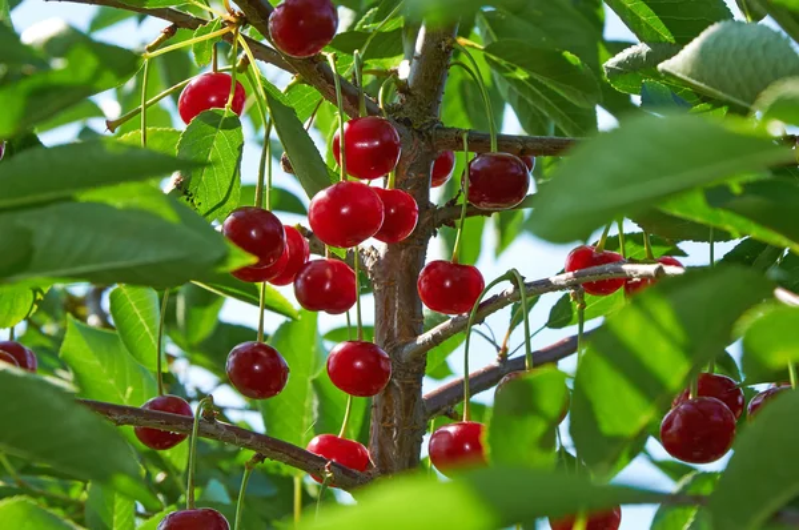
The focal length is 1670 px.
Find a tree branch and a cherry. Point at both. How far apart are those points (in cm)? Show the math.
Tree branch: at (533, 289), depth ≈ 46.2 cm
Cherry: at (698, 430), depth ≈ 43.3 cm
Gap across the image ≈ 5.5 cm
Depth gap = 46.2 - 43.3 = 2.9 cm
Total distance = sqrt(gap across the image^2 + depth gap^2) = sqrt(5.5^2 + 2.9^2) = 6.2 cm
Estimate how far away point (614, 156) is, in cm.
27.3
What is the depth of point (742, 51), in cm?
32.9
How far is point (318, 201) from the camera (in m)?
0.493
